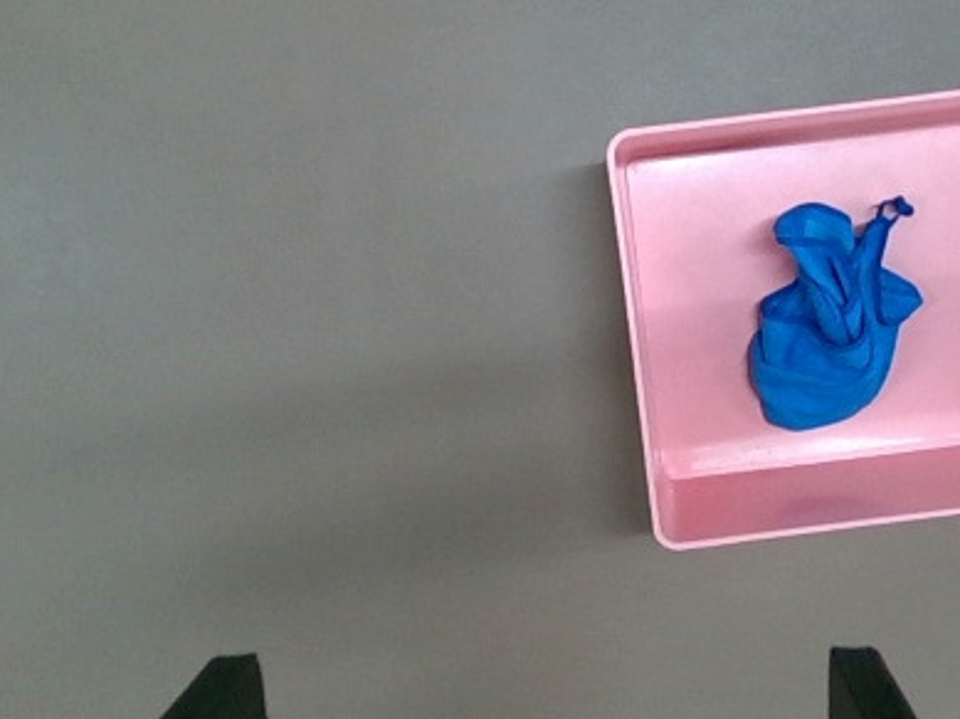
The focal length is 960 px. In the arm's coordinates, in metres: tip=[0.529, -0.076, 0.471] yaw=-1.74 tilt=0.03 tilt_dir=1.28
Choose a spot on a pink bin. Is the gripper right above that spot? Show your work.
Pink bin: at (902, 515)
Spot straight below the gripper: (606, 329)
Gap right in the image ≈ 0.171 m
Gap up in the image ≈ -0.100 m
Image right, in the arm's axes = (cos(yaw), sin(yaw)) = (cos(-1.74), sin(-1.74)) = (-0.168, -0.986)
Image up, in the arm's axes = (-sin(yaw), cos(yaw)) = (0.986, -0.168)
Move = gap right × image right + gap up × image up = 0.171 × (-0.168, -0.986) + (-0.100) × (0.986, -0.168) = (-0.127, -0.152) m
Target = tip + move = (0.529, -0.076) + (-0.127, -0.152) = (0.402, -0.228) m
Length of the move = √((-0.127)² + (-0.152)²) = 0.198 m
Lined up (within 0.02 m)? 0.198 ≥ 0.02, so no
